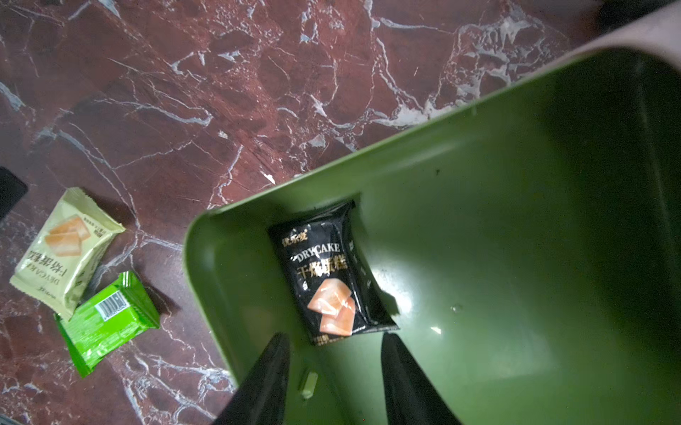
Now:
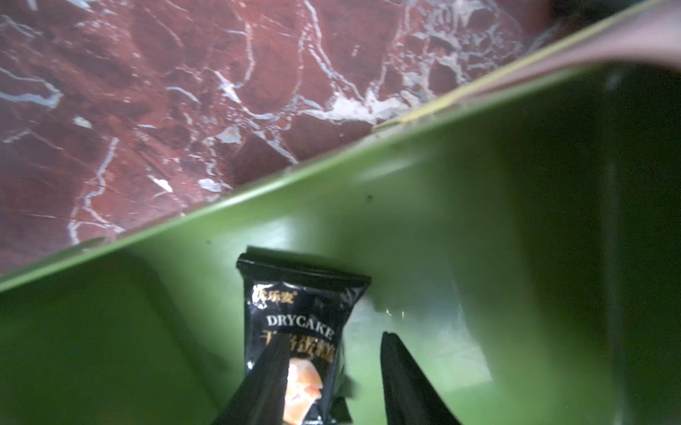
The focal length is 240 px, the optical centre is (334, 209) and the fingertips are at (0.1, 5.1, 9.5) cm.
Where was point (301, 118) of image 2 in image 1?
[372, 125]
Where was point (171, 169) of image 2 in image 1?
[275, 167]
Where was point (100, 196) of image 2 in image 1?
[228, 186]
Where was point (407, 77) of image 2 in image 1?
[460, 88]
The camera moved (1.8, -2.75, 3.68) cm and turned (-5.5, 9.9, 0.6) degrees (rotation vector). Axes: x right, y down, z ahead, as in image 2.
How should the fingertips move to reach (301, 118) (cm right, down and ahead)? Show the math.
Same point in image 1: (372, 125)
Lens distortion: small
Without the rotation = (372, 125) rotated by (5.5, -9.9, -0.6) degrees = (330, 99)
Parallax in x = 330 − 301 = 29 px
Pixels from centre = 330 − 334 = -4 px
Depth = (focal length × move right − pixels from centre × move ahead) / parallax = (240 × 1.8 − (-4) × 3.68) / 29 = (432 − (-14.72)) / 29 = 446.72 / 29 = 15.4 cm
Right of the camera ≈ -2.1 cm
Down from the camera ≈ -5.5 cm
Offset = (right, down, depth) − fingertips = (-2.1, -5.5, 15.4) − (0.1, 5.1, 9.5) = (-2.2, -10.6, 5.9) cm
If I closed now, would that point be between the fingertips? no
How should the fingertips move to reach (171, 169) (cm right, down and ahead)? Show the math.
Same point in image 1: (275, 167)
Lens distortion: small
Without the rotation = (275, 167) rotated by (5.5, -9.9, -0.6) degrees = (226, 140)
Parallax in x = 226 − 171 = 55 px
Pixels from centre = 226 − 334 = -108 px
Depth = (focal length × move right − pixels from centre × move ahead) / parallax = (240 × 1.8 − (-108) × 3.68) / 55 = (432 − (-397.44)) / 55 = 829.44 / 55 = 15.1 cm
Right of the camera ≈ -10.3 cm
Down from the camera ≈ -2.3 cm
Offset = (right, down, depth) − fingertips = (-10.3, -2.3, 15.1) − (0.1, 5.1, 9.5) = (-10.4, -7.4, 5.6) cm
If I closed now, would that point be between the fingertips? no
